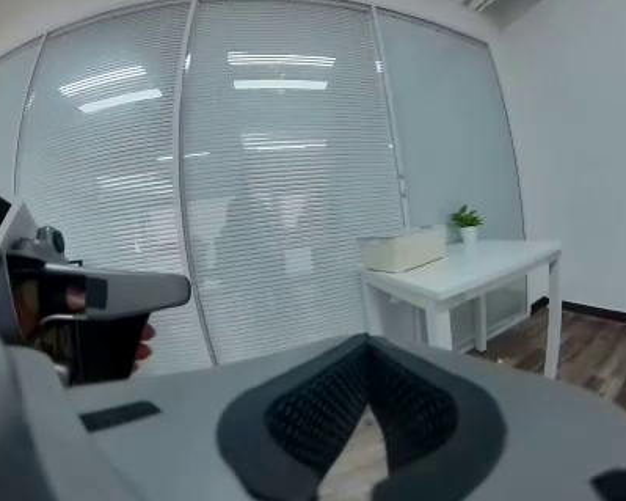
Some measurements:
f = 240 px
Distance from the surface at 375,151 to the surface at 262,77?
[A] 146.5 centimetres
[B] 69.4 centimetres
B
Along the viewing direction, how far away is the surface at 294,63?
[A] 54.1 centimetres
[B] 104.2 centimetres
B
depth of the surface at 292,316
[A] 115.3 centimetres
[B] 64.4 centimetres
A
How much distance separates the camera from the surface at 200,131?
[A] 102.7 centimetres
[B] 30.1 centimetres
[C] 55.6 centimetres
A
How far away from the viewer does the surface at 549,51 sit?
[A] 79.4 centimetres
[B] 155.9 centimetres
A
